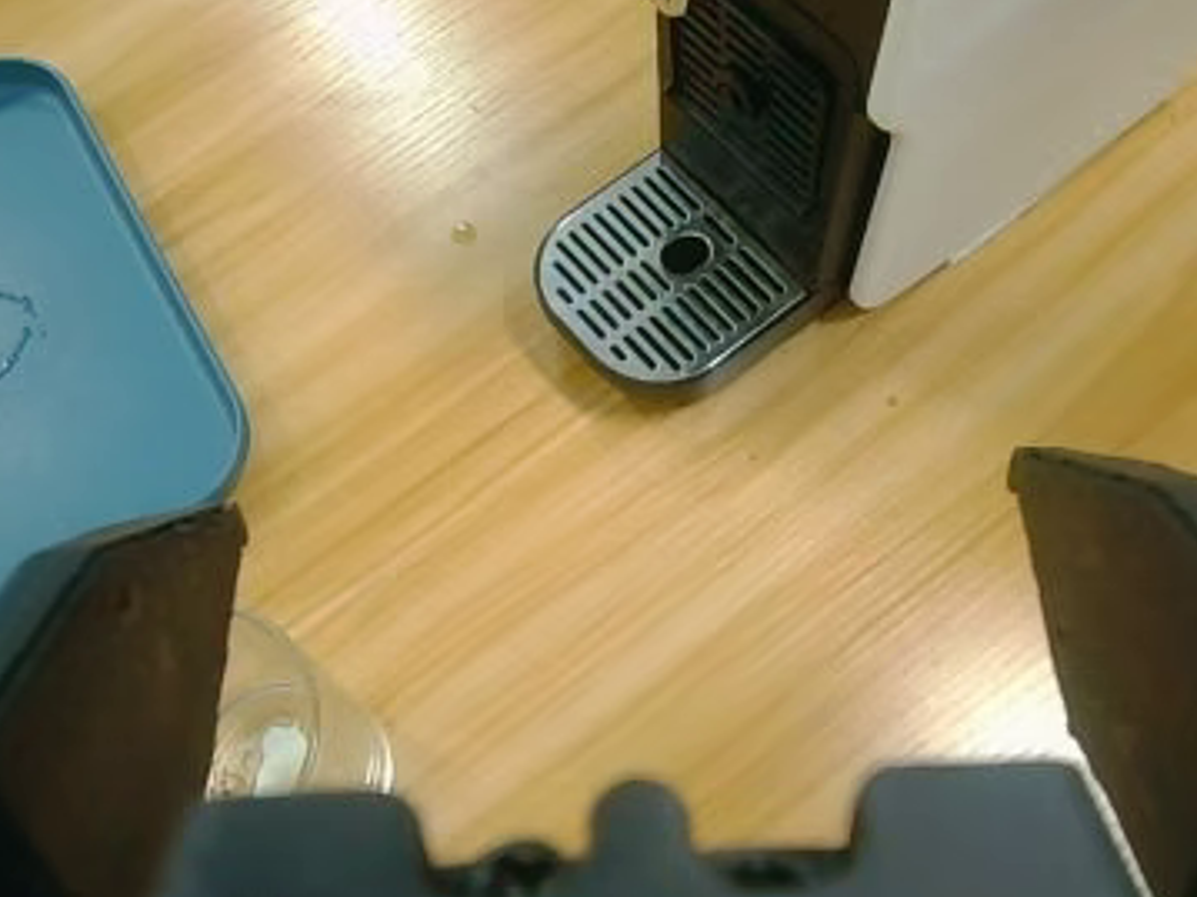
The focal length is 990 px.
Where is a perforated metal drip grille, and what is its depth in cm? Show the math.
Position in the image: (651, 278)
Endpoints: (581, 206), (730, 355)
Apparent size = √((730 − 581)² + (355 − 206)²) = 211 px
Physical size ≈ 8.0 cm
Distance = focal length × physical size ÷ apparent size = 990 × 8.0 ÷ 211 = 37.5 cm
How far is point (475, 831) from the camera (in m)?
0.319
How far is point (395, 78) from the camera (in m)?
0.418
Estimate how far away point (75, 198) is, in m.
0.402
